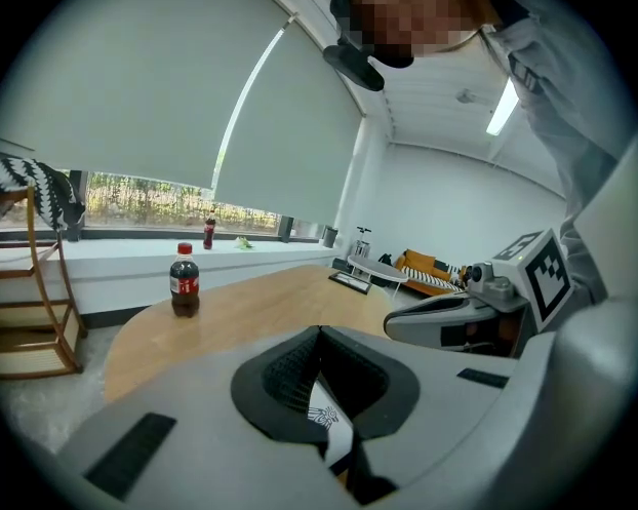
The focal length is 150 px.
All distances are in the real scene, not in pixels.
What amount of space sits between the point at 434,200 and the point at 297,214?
2789 mm

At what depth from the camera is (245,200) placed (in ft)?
3.701

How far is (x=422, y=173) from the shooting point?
2.639 meters

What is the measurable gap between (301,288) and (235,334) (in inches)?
13.45

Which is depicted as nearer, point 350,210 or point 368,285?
point 368,285

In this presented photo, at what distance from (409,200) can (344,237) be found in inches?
67.68

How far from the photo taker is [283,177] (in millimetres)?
1341

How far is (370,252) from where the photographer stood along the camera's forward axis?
3.258 meters

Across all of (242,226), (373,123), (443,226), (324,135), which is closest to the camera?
(242,226)

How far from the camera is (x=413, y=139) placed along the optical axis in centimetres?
248.1

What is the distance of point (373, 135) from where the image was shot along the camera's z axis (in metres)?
2.137

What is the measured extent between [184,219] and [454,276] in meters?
3.924

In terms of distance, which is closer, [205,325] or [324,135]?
[205,325]

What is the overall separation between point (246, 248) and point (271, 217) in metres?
0.598

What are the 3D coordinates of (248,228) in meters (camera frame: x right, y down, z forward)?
(-0.692, -0.261, 1.432)

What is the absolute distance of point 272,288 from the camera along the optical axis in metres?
0.553

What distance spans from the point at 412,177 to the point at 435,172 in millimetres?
493

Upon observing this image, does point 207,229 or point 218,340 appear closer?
point 218,340

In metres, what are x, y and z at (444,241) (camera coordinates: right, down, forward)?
(2.486, -0.248, 2.570)

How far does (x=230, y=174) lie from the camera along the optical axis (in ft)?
3.104

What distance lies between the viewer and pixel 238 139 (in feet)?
2.850

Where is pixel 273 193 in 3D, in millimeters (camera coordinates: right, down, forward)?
(-419, -565, 1326)

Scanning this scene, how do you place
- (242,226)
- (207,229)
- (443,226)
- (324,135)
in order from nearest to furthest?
(207,229) → (242,226) → (324,135) → (443,226)
